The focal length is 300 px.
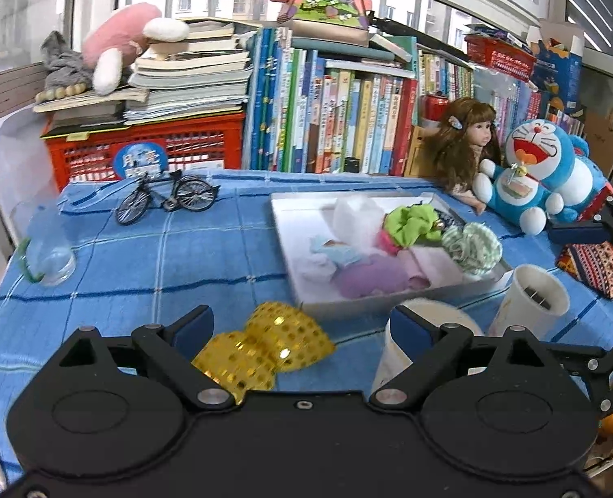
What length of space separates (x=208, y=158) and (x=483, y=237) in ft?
1.471

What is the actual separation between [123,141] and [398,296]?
1.592 feet

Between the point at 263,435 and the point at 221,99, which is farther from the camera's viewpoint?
the point at 221,99

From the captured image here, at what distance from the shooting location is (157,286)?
12.07 inches

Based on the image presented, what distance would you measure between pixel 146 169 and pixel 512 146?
2.336ft

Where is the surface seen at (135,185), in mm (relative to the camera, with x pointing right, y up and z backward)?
(-299, 108, -462)

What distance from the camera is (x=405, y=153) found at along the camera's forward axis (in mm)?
626

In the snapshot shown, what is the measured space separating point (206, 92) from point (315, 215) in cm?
26.6

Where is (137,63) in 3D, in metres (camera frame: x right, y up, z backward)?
(-0.262, 0.284, -0.348)

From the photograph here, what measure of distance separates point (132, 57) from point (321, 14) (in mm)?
373

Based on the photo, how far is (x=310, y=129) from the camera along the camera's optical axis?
0.563 meters

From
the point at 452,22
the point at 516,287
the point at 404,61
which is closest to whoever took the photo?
the point at 516,287

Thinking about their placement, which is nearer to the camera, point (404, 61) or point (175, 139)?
point (175, 139)

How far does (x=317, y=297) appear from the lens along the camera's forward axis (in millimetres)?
314

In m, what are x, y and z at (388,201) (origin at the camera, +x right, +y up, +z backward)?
(0.136, 0.078, -0.489)

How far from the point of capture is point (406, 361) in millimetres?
163

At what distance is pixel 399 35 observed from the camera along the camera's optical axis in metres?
0.525

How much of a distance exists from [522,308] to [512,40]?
2.515 ft

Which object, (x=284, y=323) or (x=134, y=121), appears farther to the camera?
(x=134, y=121)

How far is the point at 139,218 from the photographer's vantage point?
40.8 cm

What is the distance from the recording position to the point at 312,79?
49.8 cm

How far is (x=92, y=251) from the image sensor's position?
0.334 m

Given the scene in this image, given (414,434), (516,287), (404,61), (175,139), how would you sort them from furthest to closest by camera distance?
(404,61), (175,139), (516,287), (414,434)
